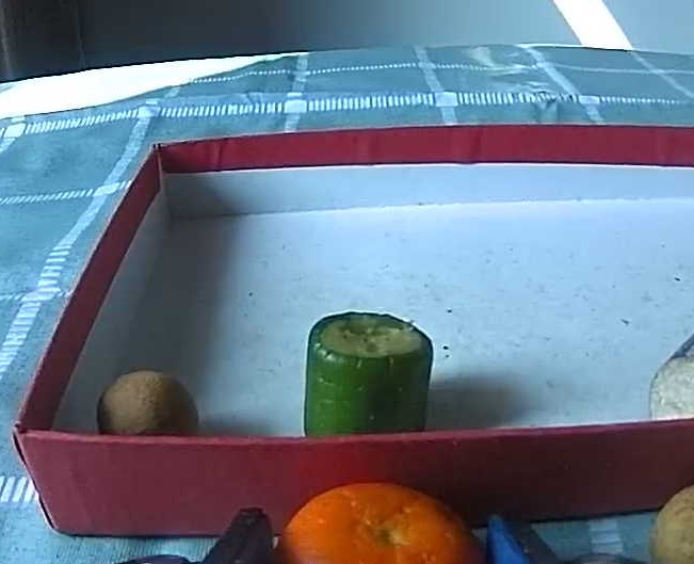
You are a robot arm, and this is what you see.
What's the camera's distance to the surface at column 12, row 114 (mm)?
Close to 490 millimetres.
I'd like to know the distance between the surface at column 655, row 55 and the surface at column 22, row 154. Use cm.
Roughly 48 centimetres.
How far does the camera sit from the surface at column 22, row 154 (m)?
The depth is 0.42 metres.
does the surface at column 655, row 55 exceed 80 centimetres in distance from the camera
no
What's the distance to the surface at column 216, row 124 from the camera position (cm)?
About 44 centimetres.
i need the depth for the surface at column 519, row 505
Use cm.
17 centimetres.
